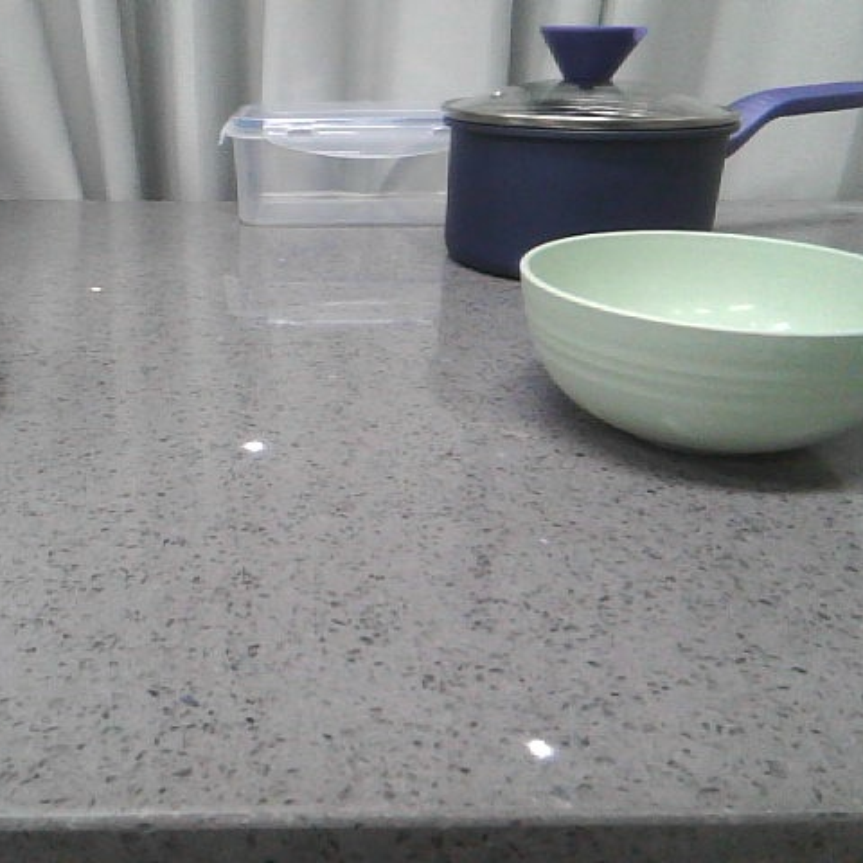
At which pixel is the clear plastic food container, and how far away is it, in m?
(355, 164), 0.815 m
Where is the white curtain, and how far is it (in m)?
(72, 99), 0.789 m
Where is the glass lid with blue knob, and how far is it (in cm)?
(592, 56), 50.3 cm
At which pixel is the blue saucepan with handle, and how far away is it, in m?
(563, 155), 0.473 m
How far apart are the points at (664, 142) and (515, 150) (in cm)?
7.7
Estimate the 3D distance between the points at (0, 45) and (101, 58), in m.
0.08
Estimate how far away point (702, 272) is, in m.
0.37
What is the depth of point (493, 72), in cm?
71.5
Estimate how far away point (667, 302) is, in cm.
37.4
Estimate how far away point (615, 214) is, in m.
0.48
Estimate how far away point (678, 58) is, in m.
0.74
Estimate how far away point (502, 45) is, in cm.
71.1
